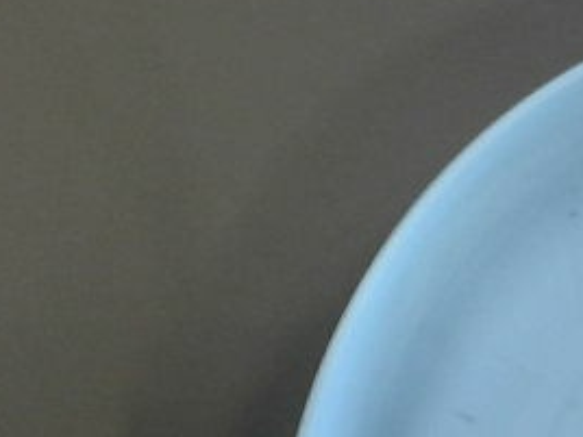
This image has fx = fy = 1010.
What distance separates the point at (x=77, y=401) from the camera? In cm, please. 16.4
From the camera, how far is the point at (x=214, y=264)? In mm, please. 168
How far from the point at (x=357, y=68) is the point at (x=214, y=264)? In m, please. 0.042
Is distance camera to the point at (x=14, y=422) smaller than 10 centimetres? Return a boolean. False
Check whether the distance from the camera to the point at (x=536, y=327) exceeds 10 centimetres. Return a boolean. True
